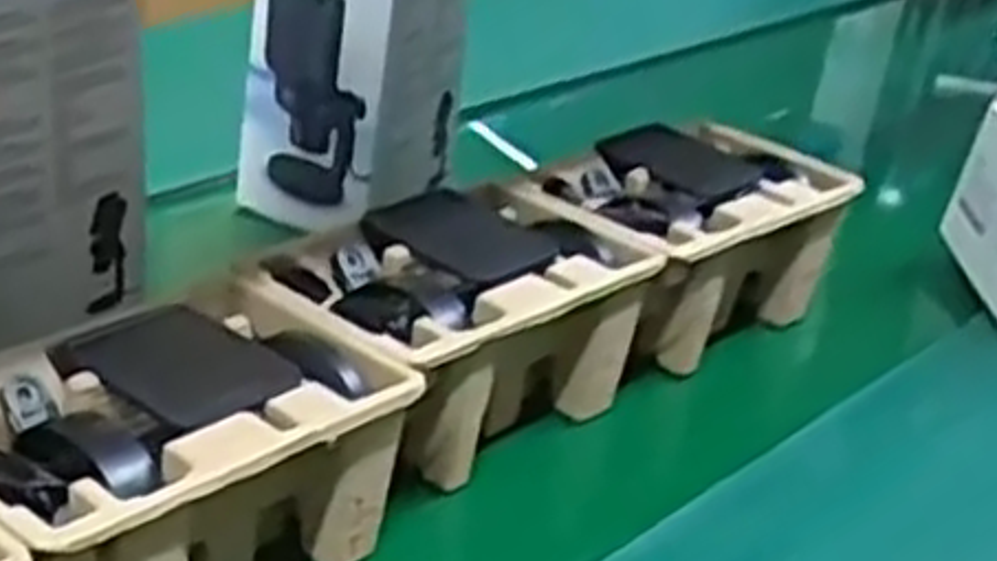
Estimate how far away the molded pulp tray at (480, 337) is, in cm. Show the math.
Edges: (246, 281), (663, 256)
Real size ≈ 25.2 cm
Size in the image = √((663 − 246)² + (281 − 256)²) = 418 px
Focal length ≈ 1450 px
Depth = focal length × real size ÷ size in the image = 1450 × 25.2 ÷ 418 = 87.4 cm
